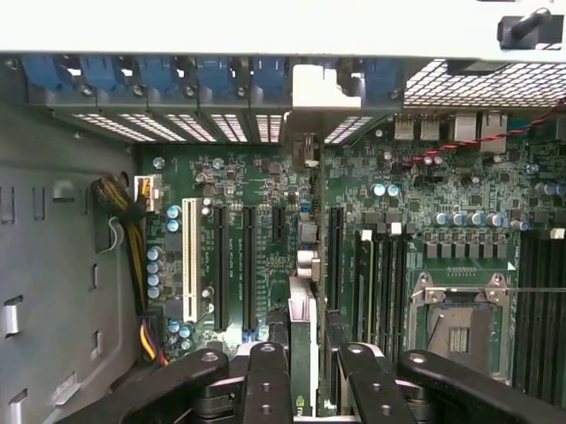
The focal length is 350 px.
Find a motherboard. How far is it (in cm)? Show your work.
Pixel: (440, 238)
Edge pixels: (148, 260), (559, 260)
Size in pixels = 559 - 148 = 411 px
Real size ≈ 30.1 cm
Depth = focal length · real size / size in pixels = 350 · 30.1 / 411 = 25.6 cm
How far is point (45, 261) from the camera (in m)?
0.151
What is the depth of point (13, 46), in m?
0.095
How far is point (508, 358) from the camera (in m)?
0.262
